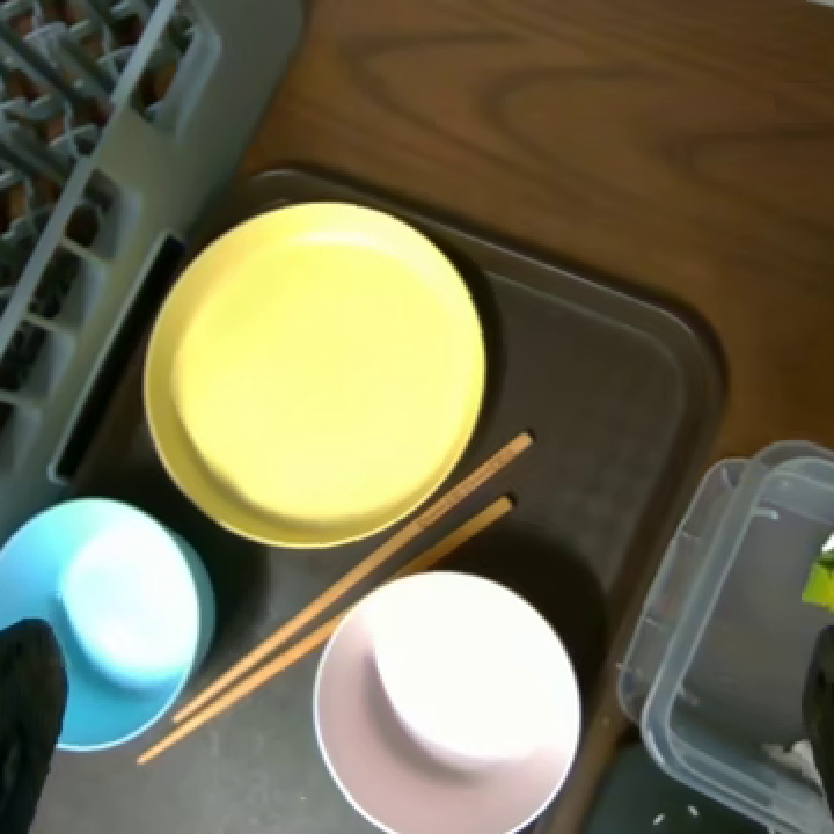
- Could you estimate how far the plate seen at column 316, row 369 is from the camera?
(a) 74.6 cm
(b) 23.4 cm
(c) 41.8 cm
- (c)
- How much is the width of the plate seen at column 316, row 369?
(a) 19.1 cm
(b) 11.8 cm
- (a)
